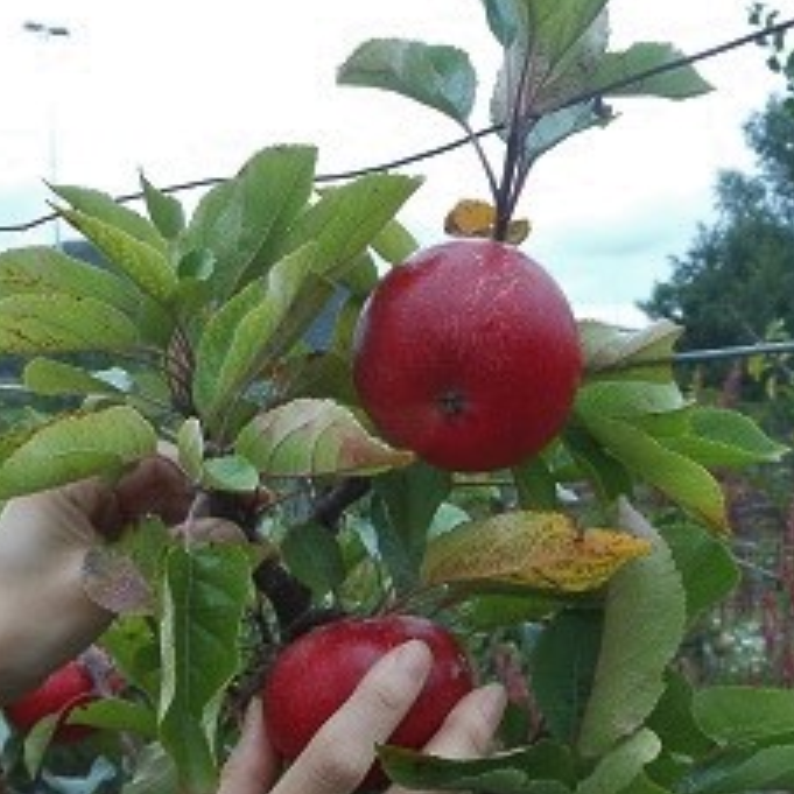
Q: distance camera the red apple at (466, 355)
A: Around 833 mm.
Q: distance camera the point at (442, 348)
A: Around 837 mm.
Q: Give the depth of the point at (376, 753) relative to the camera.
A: Around 819 mm.
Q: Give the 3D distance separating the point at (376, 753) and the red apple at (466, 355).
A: Around 128 mm.
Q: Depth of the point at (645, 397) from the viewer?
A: Around 884 mm.
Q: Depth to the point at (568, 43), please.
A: Around 860 mm.
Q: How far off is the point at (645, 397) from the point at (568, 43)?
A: Around 119 mm.
